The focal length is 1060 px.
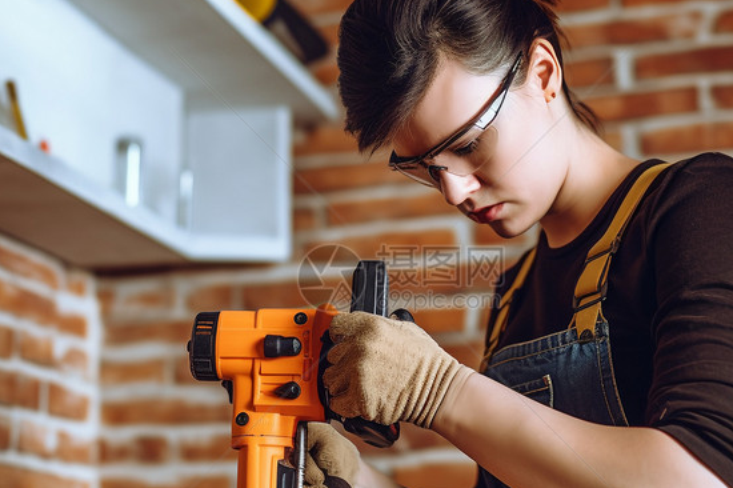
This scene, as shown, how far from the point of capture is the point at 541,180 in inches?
50.2

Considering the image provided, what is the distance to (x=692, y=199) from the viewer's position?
3.59 ft

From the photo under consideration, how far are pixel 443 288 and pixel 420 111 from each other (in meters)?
0.82

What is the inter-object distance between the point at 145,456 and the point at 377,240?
62 cm

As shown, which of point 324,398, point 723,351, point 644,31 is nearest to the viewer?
point 723,351

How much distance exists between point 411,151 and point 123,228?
74cm

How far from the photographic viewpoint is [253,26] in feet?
6.22

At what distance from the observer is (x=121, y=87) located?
200 cm

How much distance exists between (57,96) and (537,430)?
114cm

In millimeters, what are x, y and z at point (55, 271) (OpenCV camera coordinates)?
(-586, 52, 2022)

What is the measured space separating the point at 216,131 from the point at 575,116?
1012 mm

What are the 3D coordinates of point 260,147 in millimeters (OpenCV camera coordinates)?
(-211, -193, 2141)

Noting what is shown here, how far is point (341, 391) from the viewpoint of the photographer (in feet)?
3.70

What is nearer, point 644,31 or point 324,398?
point 324,398

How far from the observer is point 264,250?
2057 mm

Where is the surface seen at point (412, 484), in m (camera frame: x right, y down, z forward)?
(0.08, 0.44, 1.94)

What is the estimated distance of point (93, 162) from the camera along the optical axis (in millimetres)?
1931

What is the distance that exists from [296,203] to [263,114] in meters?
0.19

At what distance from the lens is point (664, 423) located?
3.22ft

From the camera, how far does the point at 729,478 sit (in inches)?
37.3

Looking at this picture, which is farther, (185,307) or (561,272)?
(185,307)

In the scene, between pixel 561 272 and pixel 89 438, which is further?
pixel 89 438

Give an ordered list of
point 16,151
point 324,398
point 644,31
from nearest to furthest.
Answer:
1. point 324,398
2. point 16,151
3. point 644,31
